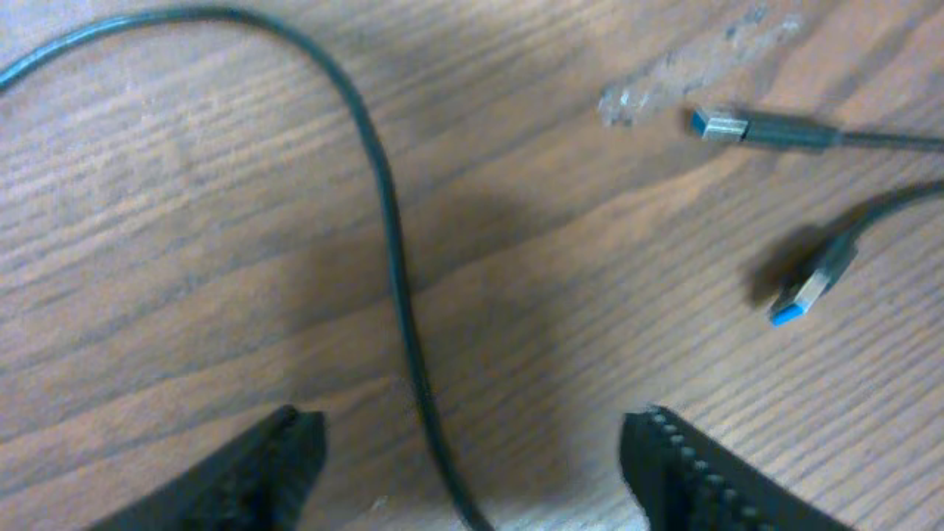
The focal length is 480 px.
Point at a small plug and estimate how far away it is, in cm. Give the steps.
Position in the image: (820, 270)
Endpoints: (798, 268), (824, 294)
Size in the image = √((824 − 798)² + (294 − 268)²) = 37 px
Actual size ≈ 1.0 cm
Distance from the camera = focal length × actual size / size in the image = 480 × 1.0 / 37 = 13.0 cm
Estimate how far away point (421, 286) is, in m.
0.142
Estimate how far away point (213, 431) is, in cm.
13.1
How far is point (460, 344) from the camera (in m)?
0.138
